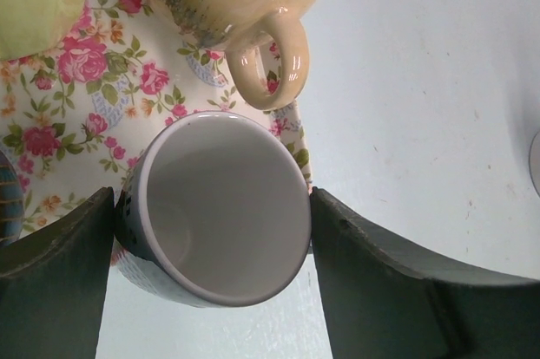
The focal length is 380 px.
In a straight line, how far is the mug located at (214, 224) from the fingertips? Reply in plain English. Around 2.6 centimetres to the mug located at (214, 224).
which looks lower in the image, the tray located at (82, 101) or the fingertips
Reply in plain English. The fingertips are lower in the image.
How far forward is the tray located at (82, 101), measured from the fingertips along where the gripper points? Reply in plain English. 7.5 centimetres or so.
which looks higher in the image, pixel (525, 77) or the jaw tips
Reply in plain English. Pixel (525, 77) is higher in the image.
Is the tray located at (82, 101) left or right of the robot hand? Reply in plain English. Easy: left.
